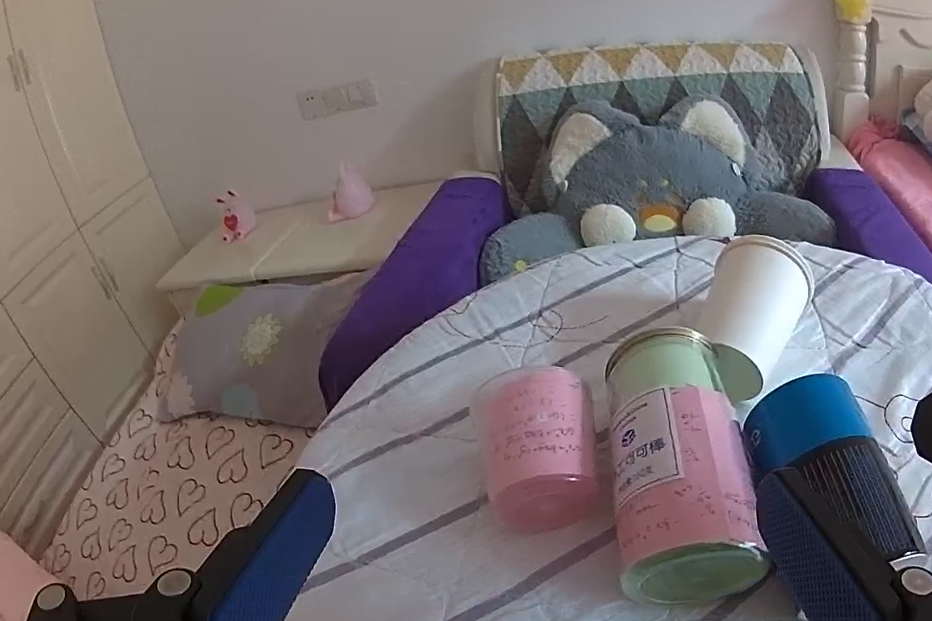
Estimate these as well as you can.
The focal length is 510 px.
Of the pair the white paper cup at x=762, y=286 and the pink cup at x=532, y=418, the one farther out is the white paper cup.
